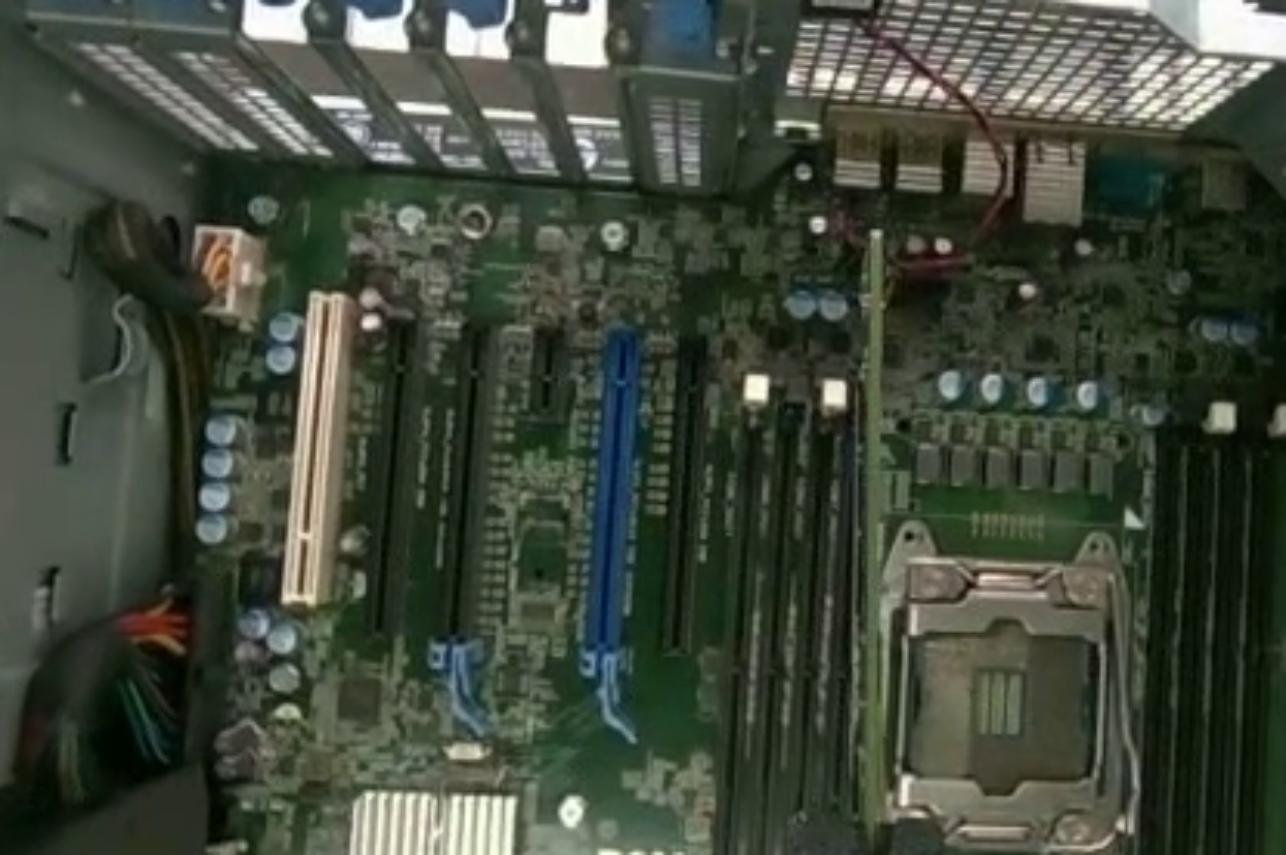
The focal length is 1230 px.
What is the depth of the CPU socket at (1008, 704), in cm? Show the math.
Real size ~ 8.3 cm
Edge pixels: (1008, 562), (1008, 850)
Apparent size = 850 - 562 = 288 px
Depth = focal length * real size / apparent size = 1230 * 8.3 / 288 = 35.4 cm
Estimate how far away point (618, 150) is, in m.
0.315
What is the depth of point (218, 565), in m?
0.340
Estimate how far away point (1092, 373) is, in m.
0.369
